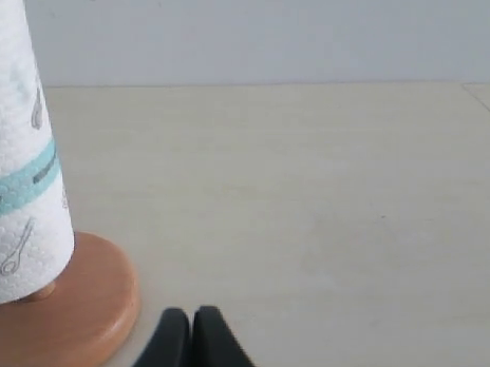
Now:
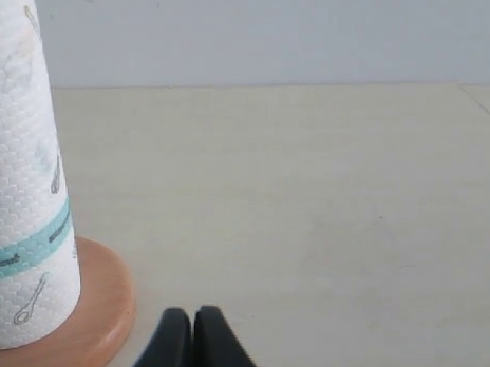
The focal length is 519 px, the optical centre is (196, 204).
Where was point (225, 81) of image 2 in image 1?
[225, 79]
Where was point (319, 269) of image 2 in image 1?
[321, 263]
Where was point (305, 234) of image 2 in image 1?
[307, 229]
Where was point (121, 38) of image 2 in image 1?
[121, 36]
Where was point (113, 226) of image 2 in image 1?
[114, 222]
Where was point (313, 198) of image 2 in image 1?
[314, 194]
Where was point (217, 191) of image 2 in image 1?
[217, 187]
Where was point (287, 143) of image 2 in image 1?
[288, 140]
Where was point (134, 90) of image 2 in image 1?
[134, 88]
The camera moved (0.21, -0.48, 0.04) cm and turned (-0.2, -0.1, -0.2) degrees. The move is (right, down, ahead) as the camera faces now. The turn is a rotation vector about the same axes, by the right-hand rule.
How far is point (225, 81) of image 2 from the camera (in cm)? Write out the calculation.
Match in image 1: (225, 79)
Lens distortion: small
With the camera's turn undone = (225, 79) rotated by (0.2, 0.1, 0.2) degrees = (226, 77)
Parallax in y = 77 - 81 = -4 px, too small to triangulate
Depth: about 66.5 cm
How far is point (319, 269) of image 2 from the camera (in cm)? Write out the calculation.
Match in image 1: (321, 263)
Lens distortion: small
With the camera's turn undone = (321, 263) rotated by (0.2, 0.1, 0.2) degrees = (322, 262)
Parallax in y = 262 - 269 = -7 px, too small to triangulate
Depth: about 38.4 cm
